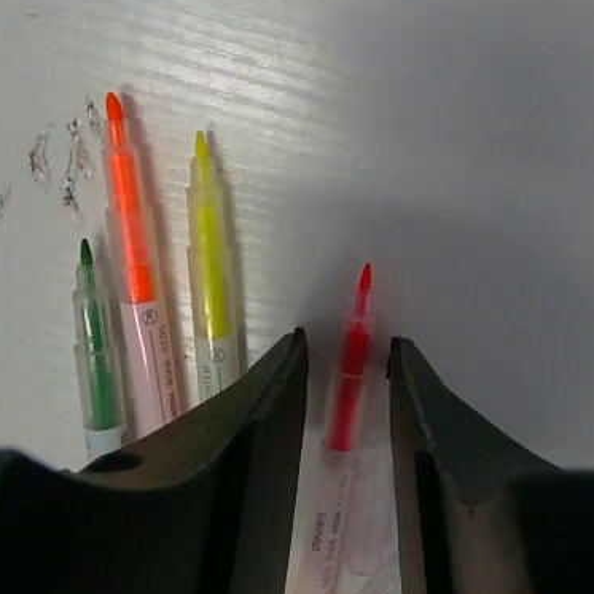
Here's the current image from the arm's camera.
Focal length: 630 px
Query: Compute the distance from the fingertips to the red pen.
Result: Roughly 5.5 cm
